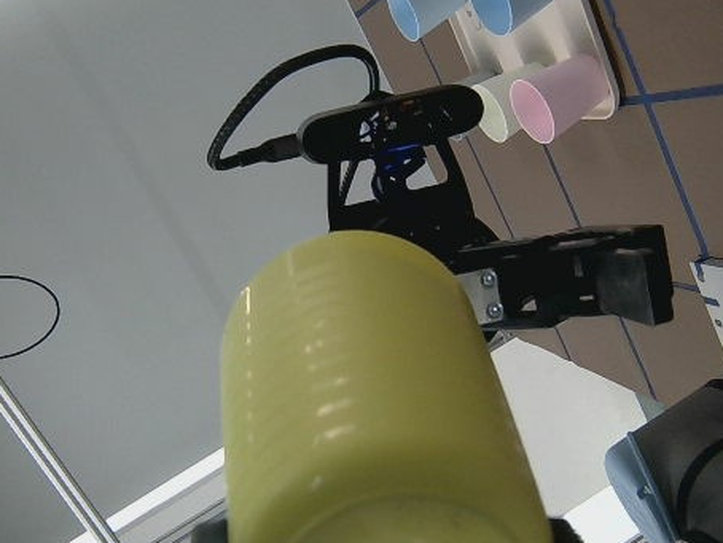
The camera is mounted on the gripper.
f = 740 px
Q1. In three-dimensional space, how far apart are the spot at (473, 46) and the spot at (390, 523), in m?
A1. I get 1.003 m.

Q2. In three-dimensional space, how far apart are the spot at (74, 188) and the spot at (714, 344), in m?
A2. I get 1.257 m.

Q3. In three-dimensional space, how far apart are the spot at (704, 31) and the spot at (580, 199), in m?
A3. I get 0.372 m.

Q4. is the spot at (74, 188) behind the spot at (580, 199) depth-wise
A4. Yes

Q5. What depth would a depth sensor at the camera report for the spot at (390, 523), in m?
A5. Around 0.118 m.

